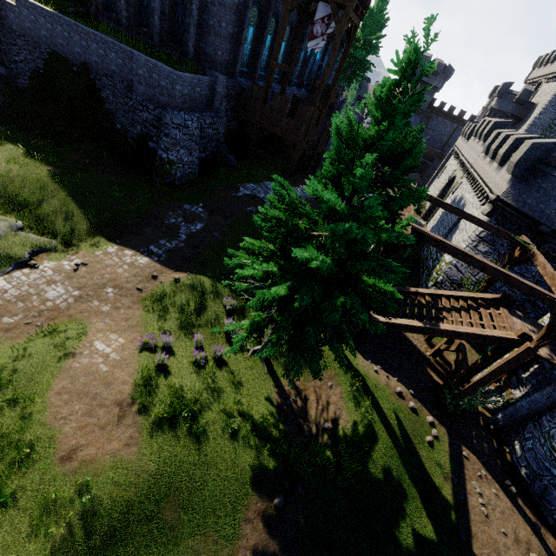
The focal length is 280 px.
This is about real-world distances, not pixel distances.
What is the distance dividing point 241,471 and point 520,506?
11.2 metres

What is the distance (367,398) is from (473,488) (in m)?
4.93

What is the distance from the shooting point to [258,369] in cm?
1178

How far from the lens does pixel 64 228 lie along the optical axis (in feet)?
48.4

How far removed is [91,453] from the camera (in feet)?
25.5

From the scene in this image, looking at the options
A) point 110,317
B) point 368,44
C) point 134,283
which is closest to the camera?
point 110,317

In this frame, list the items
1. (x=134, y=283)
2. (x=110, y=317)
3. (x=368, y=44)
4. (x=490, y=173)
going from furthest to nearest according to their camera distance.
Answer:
1. (x=368, y=44)
2. (x=490, y=173)
3. (x=134, y=283)
4. (x=110, y=317)

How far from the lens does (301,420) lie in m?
10.7

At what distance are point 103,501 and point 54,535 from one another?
1033mm

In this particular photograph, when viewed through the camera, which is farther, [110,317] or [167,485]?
[110,317]

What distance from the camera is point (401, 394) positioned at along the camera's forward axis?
12367 millimetres

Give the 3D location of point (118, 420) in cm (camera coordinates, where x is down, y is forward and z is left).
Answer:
(437, 856, 491)

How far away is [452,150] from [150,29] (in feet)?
140

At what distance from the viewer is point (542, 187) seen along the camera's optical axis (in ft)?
50.4

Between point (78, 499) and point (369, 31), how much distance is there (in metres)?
46.7

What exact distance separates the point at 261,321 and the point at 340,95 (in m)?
40.7

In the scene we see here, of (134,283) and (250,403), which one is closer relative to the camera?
(250,403)

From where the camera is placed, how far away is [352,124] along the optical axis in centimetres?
602

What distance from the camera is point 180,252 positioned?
15.2m

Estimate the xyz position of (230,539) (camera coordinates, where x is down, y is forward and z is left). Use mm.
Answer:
(7353, 7805, 1329)

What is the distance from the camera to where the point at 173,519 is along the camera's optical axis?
764 cm

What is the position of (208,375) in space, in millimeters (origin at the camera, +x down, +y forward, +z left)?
(3724, 10594, 2665)

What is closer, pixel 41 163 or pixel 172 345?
pixel 172 345
